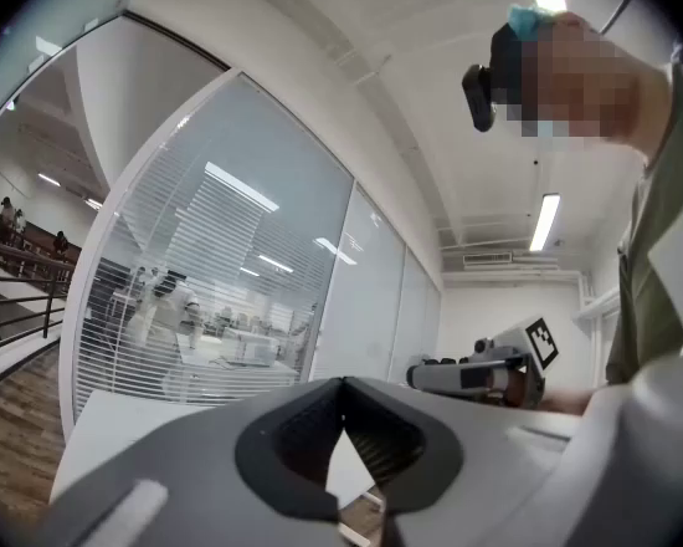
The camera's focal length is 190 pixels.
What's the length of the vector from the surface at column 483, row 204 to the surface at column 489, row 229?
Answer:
0.64 m
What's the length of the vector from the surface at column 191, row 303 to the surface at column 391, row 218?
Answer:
1.78 m
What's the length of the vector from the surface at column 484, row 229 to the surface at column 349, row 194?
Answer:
2.87 m
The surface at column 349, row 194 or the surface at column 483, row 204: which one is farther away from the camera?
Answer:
the surface at column 483, row 204
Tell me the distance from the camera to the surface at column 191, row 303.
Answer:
0.59 m
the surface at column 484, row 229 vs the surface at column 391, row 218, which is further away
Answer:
the surface at column 484, row 229
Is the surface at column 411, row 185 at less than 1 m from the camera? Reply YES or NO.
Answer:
NO
